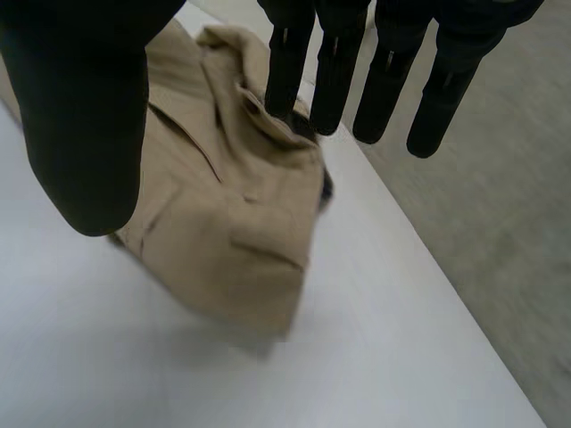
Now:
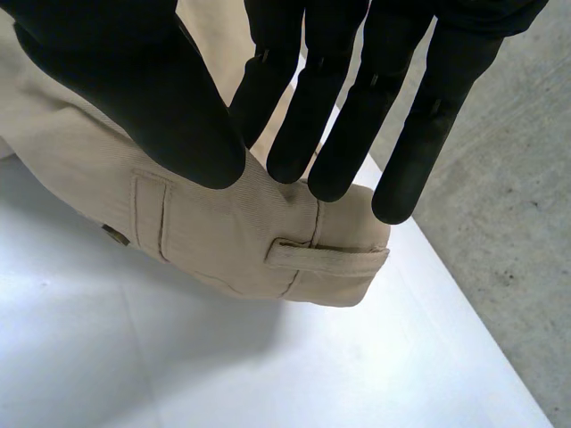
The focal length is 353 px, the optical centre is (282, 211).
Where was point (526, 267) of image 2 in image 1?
out of view
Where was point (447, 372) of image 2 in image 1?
out of view
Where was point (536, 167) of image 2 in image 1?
out of view
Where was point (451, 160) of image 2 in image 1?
[499, 232]
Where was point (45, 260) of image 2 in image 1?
[82, 280]
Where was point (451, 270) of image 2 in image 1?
[501, 354]
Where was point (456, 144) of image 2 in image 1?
[504, 215]
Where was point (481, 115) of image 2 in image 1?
[531, 187]
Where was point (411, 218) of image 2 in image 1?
[454, 292]
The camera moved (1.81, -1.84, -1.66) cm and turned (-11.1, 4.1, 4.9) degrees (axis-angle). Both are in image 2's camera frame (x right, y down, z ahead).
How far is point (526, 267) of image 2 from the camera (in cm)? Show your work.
Match in image 1: out of view, so can't triangulate
Estimated depth ≈ 53.3 cm
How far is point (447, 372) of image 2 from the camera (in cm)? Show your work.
Match in image 1: out of view, so can't triangulate
Estimated depth ≈ 41.0 cm
